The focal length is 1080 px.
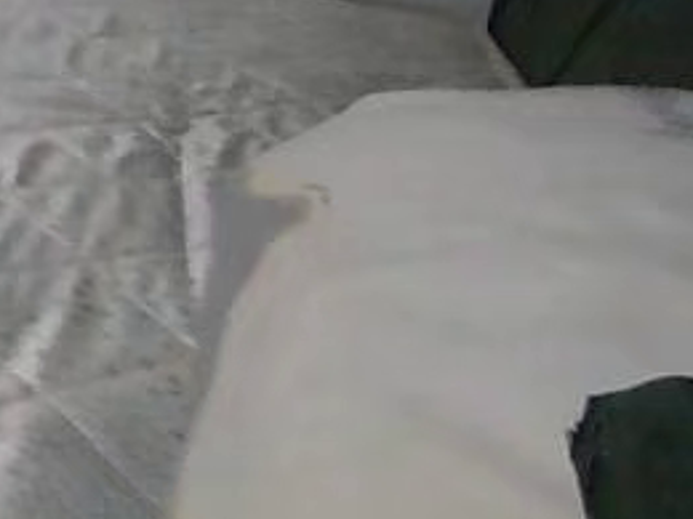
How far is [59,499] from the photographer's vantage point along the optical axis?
0.412 meters

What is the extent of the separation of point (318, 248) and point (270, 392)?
0.227 feet

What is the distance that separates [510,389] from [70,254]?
0.382m

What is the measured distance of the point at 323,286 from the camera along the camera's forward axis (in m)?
0.341

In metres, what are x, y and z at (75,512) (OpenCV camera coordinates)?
(-0.104, 0.098, 0.409)

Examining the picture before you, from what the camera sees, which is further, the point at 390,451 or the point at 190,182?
the point at 190,182

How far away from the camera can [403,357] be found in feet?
0.962

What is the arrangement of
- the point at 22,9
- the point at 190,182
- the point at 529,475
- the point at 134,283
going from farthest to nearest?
the point at 22,9, the point at 190,182, the point at 134,283, the point at 529,475

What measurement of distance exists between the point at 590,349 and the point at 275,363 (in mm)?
91

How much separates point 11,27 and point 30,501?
2.098 feet

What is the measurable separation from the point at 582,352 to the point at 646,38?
62.5 centimetres

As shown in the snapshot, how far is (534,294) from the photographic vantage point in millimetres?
305

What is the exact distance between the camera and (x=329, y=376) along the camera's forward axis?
30.1 cm

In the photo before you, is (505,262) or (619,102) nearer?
(505,262)

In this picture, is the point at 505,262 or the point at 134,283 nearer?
the point at 505,262

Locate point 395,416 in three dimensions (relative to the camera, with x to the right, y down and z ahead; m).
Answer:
(0.012, 0.039, 0.275)

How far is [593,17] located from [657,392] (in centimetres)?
90.9

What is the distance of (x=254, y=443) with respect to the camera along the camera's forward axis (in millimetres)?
302

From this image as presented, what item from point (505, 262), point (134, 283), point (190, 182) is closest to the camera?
point (505, 262)

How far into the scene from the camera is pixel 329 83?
3.224 feet

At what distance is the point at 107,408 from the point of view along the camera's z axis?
0.477 m

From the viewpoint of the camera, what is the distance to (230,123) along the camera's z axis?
845mm

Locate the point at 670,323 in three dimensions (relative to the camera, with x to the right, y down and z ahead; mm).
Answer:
(77, 16, 284)
